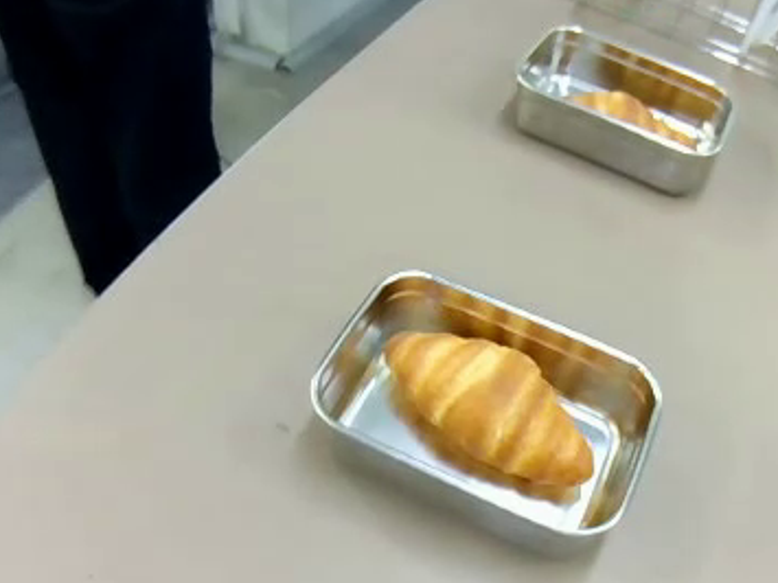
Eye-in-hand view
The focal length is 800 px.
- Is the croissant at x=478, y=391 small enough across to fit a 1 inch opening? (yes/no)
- No
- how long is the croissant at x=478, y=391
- Around 5.6 inches
